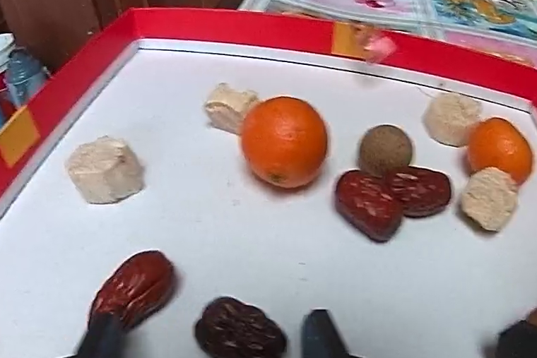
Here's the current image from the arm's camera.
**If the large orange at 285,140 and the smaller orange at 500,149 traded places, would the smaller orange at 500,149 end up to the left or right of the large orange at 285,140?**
left

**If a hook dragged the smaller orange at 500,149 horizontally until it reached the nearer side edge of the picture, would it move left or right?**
right

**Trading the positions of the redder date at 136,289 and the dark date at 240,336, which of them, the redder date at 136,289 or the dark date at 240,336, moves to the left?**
the dark date

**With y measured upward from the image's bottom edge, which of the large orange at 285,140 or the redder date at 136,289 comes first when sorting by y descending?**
the large orange

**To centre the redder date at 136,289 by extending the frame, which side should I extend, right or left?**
left

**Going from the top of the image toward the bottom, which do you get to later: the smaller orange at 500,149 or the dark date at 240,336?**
the dark date

